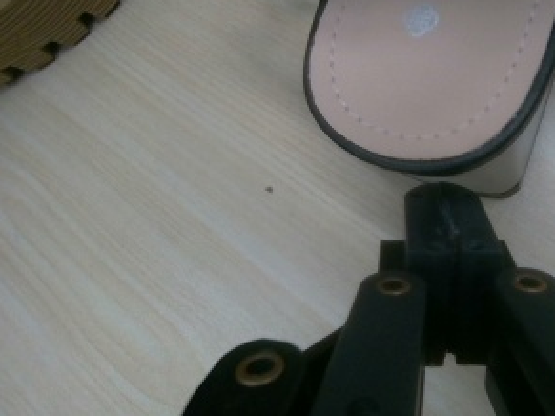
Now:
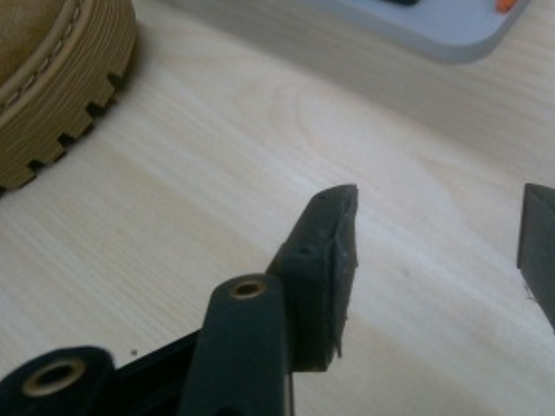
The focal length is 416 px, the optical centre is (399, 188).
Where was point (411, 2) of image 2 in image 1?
out of view
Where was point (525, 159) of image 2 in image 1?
out of view
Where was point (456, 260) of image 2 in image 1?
out of view
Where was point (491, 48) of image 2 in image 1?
out of view
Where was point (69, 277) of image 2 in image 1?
[184, 114]
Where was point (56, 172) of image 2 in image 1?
out of view
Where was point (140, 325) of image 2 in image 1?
[270, 161]
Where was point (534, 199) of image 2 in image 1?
on the gripper
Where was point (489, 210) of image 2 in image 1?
out of view
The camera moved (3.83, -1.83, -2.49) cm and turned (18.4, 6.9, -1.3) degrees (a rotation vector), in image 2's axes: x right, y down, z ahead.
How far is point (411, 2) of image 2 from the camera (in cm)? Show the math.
Match in image 1: out of view, so can't triangulate
Depth ≈ 20.5 cm
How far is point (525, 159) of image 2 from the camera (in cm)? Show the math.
Match in image 1: out of view, so can't triangulate
Depth ≈ 17.9 cm
